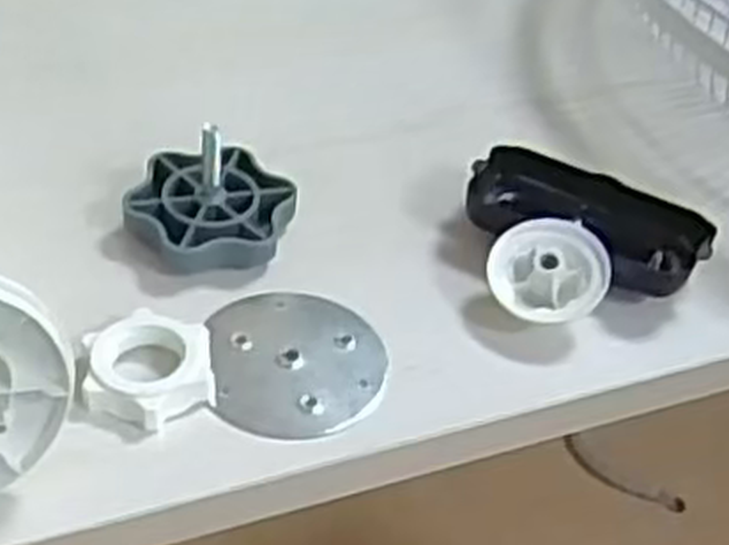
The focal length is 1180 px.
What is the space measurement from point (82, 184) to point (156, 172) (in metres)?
0.04

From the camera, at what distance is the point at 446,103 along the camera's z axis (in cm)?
64.6

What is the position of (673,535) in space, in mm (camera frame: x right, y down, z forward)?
(354, 303, 1359)

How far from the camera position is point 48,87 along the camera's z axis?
0.61 meters

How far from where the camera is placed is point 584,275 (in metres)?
0.53

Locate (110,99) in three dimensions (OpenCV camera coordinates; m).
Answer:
(-0.132, -0.089, 0.614)

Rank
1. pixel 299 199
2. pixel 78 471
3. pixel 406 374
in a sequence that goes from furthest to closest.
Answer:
pixel 299 199, pixel 406 374, pixel 78 471

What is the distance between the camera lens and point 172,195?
1.789 feet

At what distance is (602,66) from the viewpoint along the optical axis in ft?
2.30

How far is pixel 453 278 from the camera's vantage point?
54.7cm

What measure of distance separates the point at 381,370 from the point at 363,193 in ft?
0.39

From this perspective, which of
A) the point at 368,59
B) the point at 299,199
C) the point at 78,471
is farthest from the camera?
the point at 368,59

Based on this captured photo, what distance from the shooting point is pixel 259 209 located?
544 millimetres

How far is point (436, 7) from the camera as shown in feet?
2.39

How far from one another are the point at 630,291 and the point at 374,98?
0.597ft

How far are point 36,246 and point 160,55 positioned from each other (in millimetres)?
165

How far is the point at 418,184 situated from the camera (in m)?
0.59

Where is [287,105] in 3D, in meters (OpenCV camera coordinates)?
(-0.041, -0.087, 0.625)

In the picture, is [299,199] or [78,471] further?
[299,199]

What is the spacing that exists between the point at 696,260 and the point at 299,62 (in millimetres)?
243

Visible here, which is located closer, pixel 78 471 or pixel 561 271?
pixel 78 471

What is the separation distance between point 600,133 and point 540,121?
0.04 m

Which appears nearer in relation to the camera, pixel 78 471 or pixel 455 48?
pixel 78 471
